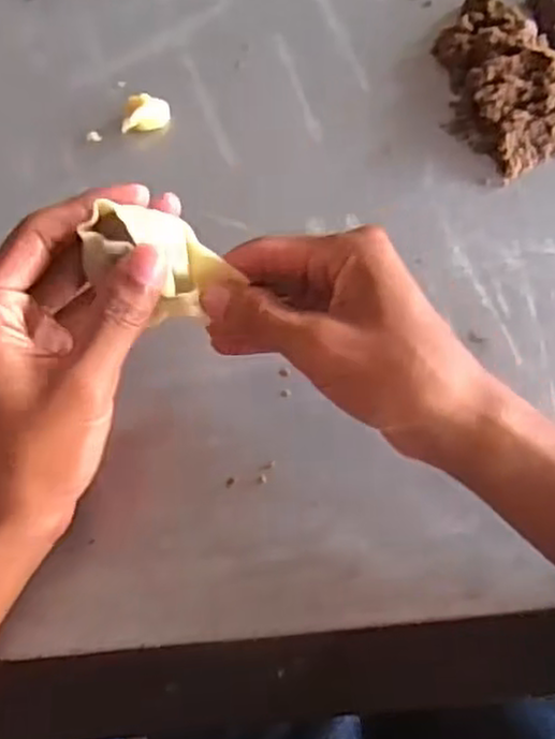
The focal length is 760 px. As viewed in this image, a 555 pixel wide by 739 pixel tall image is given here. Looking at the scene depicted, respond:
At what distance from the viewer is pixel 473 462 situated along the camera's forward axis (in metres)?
0.279

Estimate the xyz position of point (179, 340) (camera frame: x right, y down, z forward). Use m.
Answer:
(-0.046, -0.013, 0.366)

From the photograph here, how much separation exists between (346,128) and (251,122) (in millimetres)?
48

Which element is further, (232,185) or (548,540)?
(232,185)

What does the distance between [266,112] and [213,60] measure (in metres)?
0.040

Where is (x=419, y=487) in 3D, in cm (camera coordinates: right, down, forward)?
(6.6, 5.6, 35.2)

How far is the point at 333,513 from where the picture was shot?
350 mm

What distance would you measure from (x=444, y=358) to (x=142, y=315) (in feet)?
0.373

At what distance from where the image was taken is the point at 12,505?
270mm

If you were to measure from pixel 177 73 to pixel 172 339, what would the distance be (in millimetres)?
142

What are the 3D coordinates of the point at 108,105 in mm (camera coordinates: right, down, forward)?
(-86, -133, 402)

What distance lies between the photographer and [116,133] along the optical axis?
0.399 m

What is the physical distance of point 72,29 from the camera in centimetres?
40.9

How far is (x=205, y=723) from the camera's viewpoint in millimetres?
403

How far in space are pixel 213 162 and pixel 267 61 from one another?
6.2 cm

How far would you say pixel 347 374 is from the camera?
276 millimetres

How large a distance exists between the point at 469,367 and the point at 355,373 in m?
0.043

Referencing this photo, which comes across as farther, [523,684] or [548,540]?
[523,684]

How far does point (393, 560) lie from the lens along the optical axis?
1.127 ft

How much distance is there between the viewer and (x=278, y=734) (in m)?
0.404

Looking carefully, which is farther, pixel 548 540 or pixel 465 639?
pixel 465 639
